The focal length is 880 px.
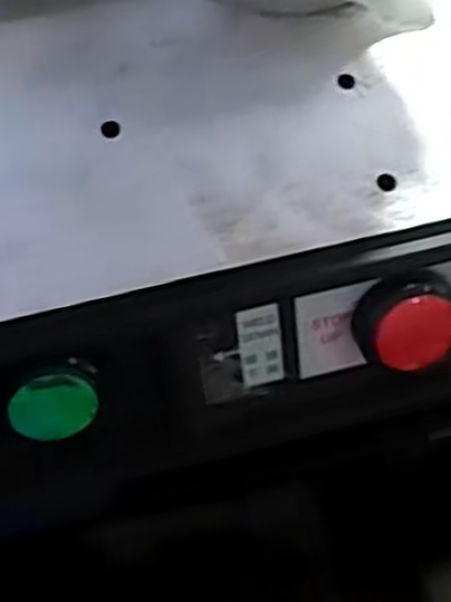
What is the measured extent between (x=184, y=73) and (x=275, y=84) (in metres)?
0.038

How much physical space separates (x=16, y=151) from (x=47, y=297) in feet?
0.209

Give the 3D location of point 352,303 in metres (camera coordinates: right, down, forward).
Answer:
(0.051, 0.001, 0.357)

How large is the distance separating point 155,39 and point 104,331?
0.412ft

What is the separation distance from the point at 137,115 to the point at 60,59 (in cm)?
4.3

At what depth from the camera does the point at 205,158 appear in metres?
0.345

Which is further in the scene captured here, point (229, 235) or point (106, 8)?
point (106, 8)

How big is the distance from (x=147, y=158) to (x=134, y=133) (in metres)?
0.012

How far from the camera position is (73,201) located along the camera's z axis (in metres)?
0.336

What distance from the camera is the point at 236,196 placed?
0.339m

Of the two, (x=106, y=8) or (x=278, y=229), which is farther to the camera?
(x=106, y=8)

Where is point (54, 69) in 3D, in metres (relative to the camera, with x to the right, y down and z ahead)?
(-0.072, -0.096, 0.358)

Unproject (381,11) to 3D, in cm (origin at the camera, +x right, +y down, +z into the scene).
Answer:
(6.7, -12.3, 36.5)

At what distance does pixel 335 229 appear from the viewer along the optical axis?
334 mm

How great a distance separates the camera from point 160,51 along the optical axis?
361 mm

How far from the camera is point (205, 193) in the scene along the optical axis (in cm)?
34.0

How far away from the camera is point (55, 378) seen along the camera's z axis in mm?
339

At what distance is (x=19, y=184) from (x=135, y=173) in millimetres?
45

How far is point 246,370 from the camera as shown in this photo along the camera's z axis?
1.202 feet

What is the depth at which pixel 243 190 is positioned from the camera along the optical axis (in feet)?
1.115
